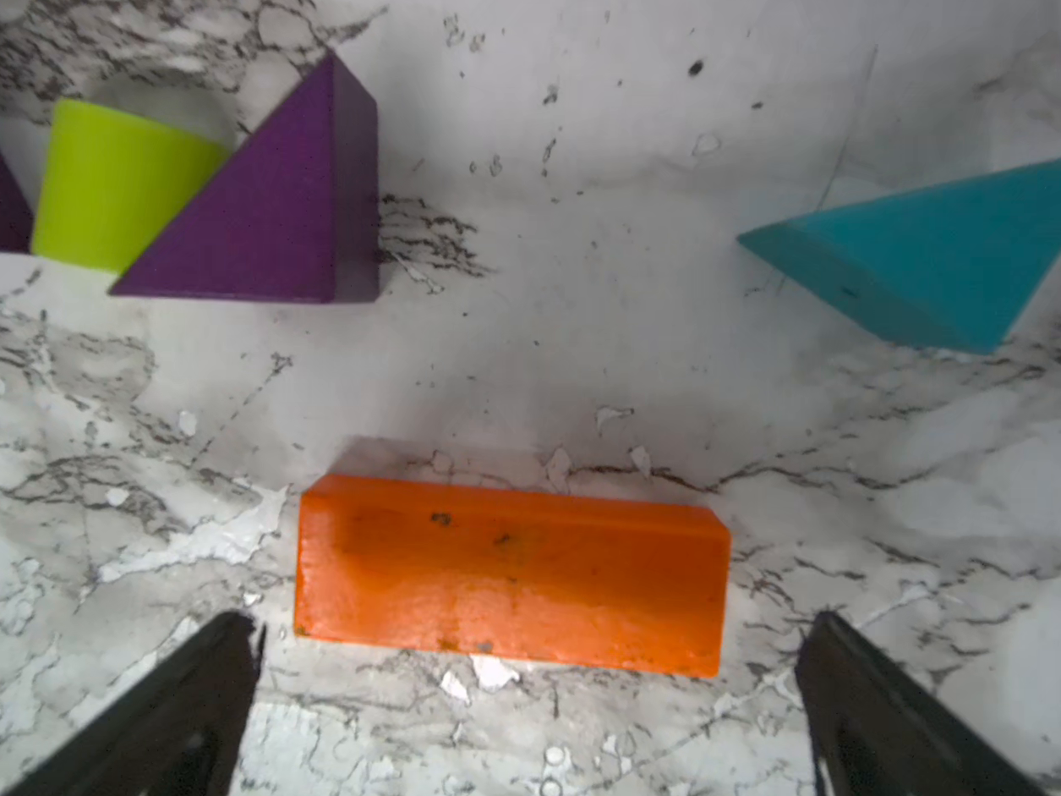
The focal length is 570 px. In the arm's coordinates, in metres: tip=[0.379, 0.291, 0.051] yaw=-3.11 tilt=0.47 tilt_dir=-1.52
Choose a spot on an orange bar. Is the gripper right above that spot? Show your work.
Orange bar: pixel (440, 568)
Where the gripper would land: (539, 600)
Offset right in the image ~ -0.020 m
Offset up in the image ~ 0.007 m
Image right, in the arm's axes = (cos(yaw), sin(yaw)) = (cos(-3.11), sin(-3.11)) = (-1.000, -0.032)
Image up, in the arm's axes = (-sin(yaw), cos(yaw)) = (0.032, -1.000)
Move = offset right * image right + offset up * image up = -0.020 * (-1.000, -0.032) + 0.007 * (0.032, -1.000) = (0.020, -0.006) m
Target = tip + move = (0.379, 0.291) + (0.020, -0.006) = (0.399, 0.285) m
Length of the move = sqrt(0.020**2 + (-0.006)**2) = 0.021 m
Lined up (within 0.02 m)? 0.021 >= 0.02, so no
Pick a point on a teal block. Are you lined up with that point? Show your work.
Teal block: pixel (931, 266)
Where the gripper would land: (539, 600)
Offset right in the image ~ 0.069 m
Offset up in the image ~ 0.063 m
Image right, in the arm's axes = (cos(yaw), sin(yaw)) = (cos(-3.11), sin(-3.11)) = (-1.000, -0.032)
Image up, in the arm's axes = (-sin(yaw), cos(yaw)) = (0.032, -1.000)
Move = offset right * image right + offset up * image up = 0.069 * (-1.000, -0.032) + 0.063 * (0.032, -1.000) = (-0.067, -0.065) m
Target = tip + move = (0.379, 0.291) + (-0.067, -0.065) = (0.312, 0.226) m
Length of the move = sqrt((-0.067)**2 + (-0.065)**2) = 0.093 m
Lined up (within 0.02 m)? 0.093 >= 0.02, so no
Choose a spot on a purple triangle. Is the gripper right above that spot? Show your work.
Purple triangle: pixel (271, 237)
Where the gripper would land: (539, 600)
Offset right in the image ~ -0.047 m
Offset up in the image ~ 0.068 m
Image right, in the arm's axes = (cos(yaw), sin(yaw)) = (cos(-3.11), sin(-3.11)) = (-1.000, -0.032)
Image up, in the arm's axes = (-sin(yaw), cos(yaw)) = (0.032, -1.000)
Move = offset right * image right + offset up * image up = -0.047 * (-1.000, -0.032) + 0.068 * (0.032, -1.000) = (0.049, -0.066) m
Target = tip + move = (0.379, 0.291) + (0.049, -0.066) = (0.428, 0.225) m
Length of the move = sqrt(0.049**2 + (-0.066)**2) = 0.082 m
Lined up (within 0.02 m)? 0.082 >= 0.02, so no
